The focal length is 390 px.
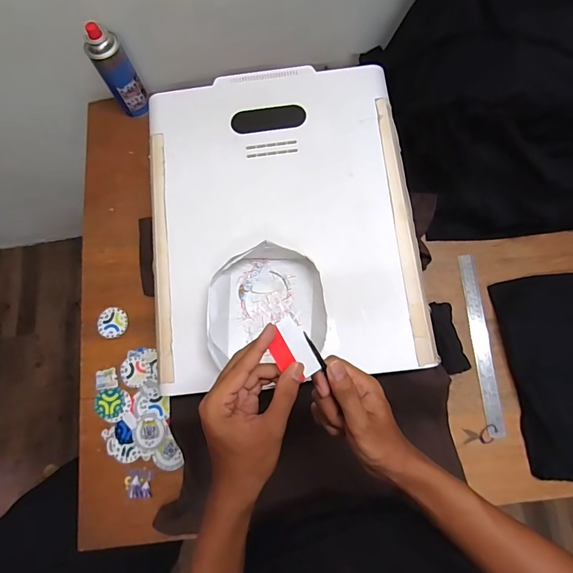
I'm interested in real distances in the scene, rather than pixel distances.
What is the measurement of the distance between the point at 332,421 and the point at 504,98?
496 millimetres

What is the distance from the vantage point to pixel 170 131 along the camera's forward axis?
2.129 ft

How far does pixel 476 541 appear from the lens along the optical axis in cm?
36.1

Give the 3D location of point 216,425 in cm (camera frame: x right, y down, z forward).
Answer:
(-6.1, 12.1, 34.0)

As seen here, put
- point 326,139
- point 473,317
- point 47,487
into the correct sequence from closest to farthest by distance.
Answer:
point 326,139, point 473,317, point 47,487

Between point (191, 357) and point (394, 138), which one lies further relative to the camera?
point (394, 138)

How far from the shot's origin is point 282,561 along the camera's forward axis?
0.430 m

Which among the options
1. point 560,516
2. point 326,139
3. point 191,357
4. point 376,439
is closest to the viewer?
point 376,439

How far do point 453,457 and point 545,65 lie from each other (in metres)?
0.600

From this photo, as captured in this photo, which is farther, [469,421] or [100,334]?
[100,334]

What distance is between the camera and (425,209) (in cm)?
74.4

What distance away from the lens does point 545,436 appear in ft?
2.141

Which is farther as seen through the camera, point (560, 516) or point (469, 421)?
point (560, 516)

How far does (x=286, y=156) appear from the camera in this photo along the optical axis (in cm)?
63.0

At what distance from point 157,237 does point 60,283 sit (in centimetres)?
134.6

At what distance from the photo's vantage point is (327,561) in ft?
1.297

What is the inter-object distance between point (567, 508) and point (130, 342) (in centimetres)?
147.9

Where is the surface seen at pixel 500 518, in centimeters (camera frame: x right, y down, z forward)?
(19.9, 21.6, 36.4)

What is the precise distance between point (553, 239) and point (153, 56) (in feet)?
2.874

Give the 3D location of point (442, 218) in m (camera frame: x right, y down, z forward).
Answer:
(0.286, -0.125, 0.715)

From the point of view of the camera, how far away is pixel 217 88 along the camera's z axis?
2.174 feet

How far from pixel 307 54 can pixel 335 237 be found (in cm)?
48.3

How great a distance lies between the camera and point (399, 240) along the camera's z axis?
23.00 inches
